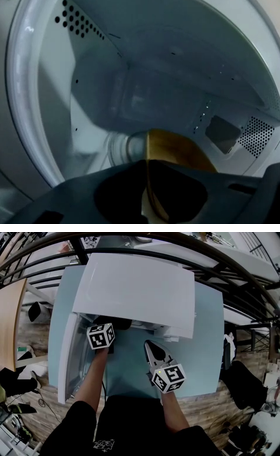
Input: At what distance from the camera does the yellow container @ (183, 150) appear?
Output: about 6.8 inches
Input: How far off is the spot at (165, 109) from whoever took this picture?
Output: about 11.9 inches
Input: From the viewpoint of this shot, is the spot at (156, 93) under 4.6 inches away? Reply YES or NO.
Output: NO
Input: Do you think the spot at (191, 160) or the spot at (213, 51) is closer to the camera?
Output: the spot at (213, 51)
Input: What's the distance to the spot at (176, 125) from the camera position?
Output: about 12.5 inches
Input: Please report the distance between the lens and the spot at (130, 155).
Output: about 6.6 inches
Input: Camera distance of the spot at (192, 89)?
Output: about 10.7 inches
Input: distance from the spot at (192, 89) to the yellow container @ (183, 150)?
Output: about 8.2 inches
